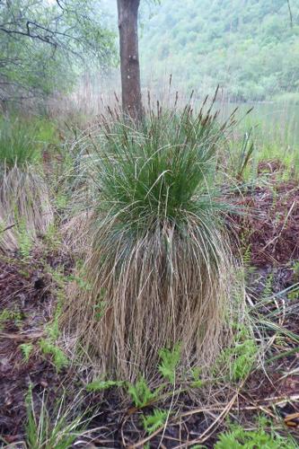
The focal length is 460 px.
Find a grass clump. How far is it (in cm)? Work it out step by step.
Pixel: (154, 243)
Endpoints: (146, 375), (168, 111)
Span in pixels = sqrt((168 - 146)**2 + (375 - 111)**2) = 265 px
Real span ~ 113.1 cm
Depth = focal length * real span / span in pixels = 460 * 113.1 / 265 = 196.3 cm
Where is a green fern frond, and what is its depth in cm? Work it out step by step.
Pixel: (141, 392)
Endpoints: (136, 382), (146, 403)
Span in pixels = sqrt((146 - 136)**2 + (403 - 382)**2) = 23 px
Real span ~ 9.0 cm
Depth = focal length * real span / span in pixels = 460 * 9.0 / 23 = 180.0 cm
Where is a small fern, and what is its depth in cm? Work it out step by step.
Pixel: (169, 362)
Endpoints: (166, 379), (175, 345)
Span in pixels = sqrt((175 - 166)**2 + (379 - 345)**2) = 35 px
Real span ~ 13.9 cm
Depth = focal length * real span / span in pixels = 460 * 13.9 / 35 = 182.7 cm
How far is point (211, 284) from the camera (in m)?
1.908
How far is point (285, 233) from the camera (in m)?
2.599
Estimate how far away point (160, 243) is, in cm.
188.7
